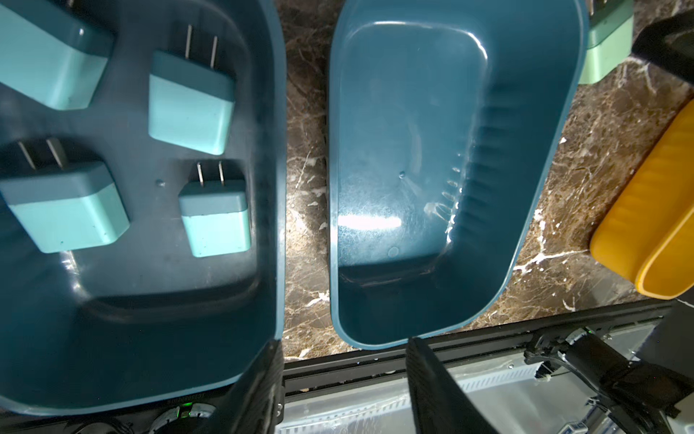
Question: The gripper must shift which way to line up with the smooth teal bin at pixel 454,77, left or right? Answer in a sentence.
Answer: Compared with the jaws, the smooth teal bin at pixel 454,77 is off to the right.

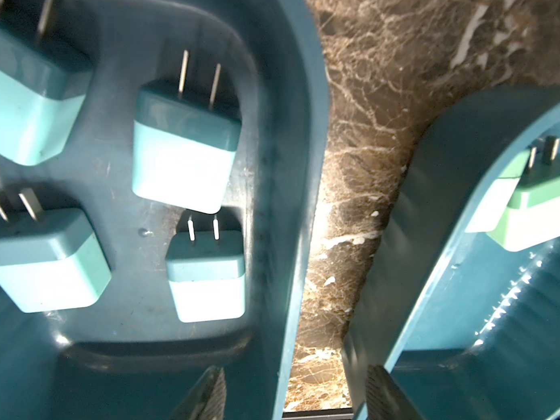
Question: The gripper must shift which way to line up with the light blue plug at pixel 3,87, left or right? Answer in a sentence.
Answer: Compared with the jaws, the light blue plug at pixel 3,87 is off to the left.

